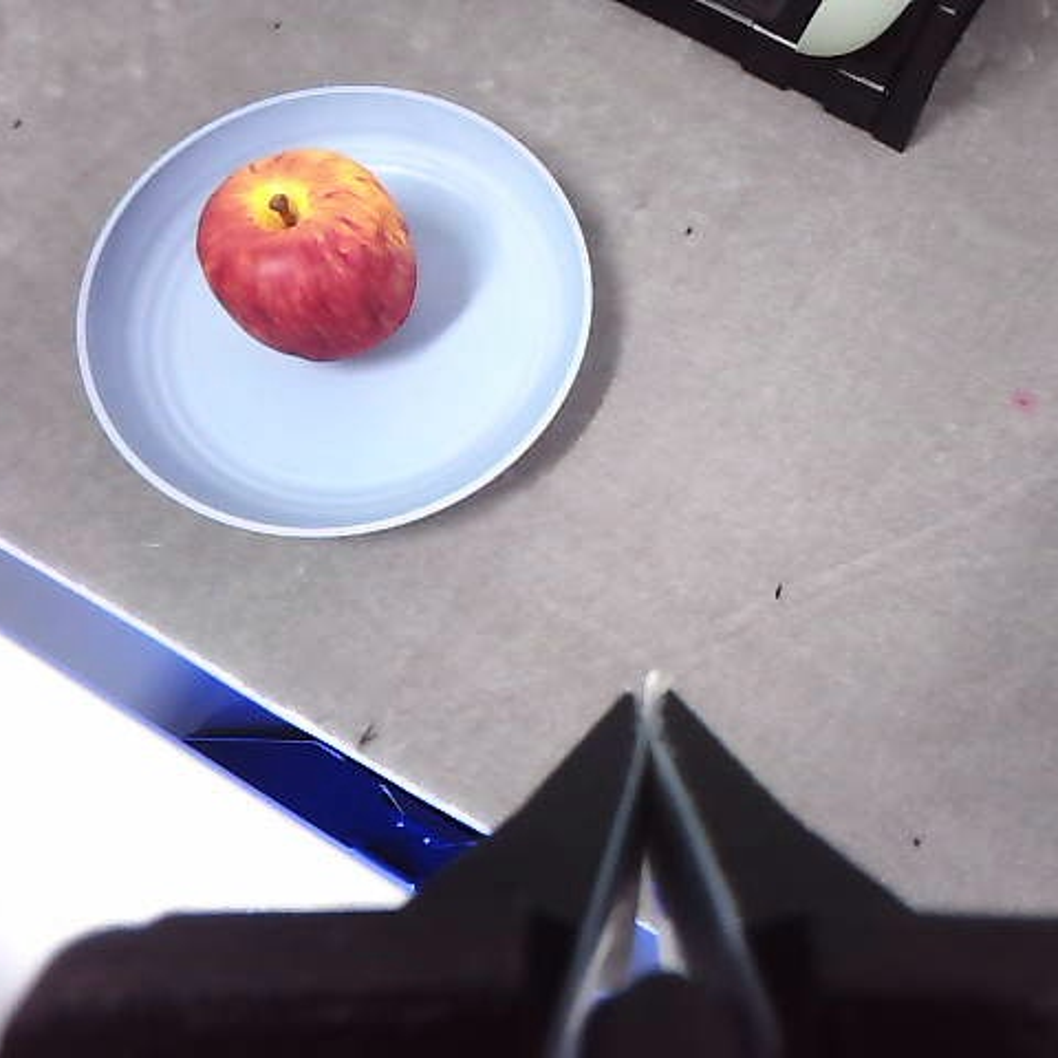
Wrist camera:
Prompt: Which item is bigger in physical size, the apple or the blue plate at (x=270, y=441)?
Response: The blue plate.

Prompt: Does the apple need to move down or up in the image so that it reaches the blue plate at (x=270, y=441)?
Response: Down.

Prompt: which direction does the apple have to move sideways to be centered in the pic?
Response: Right.

Prompt: Should the blue plate at (x=270, y=441) be slid right or left to be centred horizontally, assuming the camera doesn't move?
Response: Right.

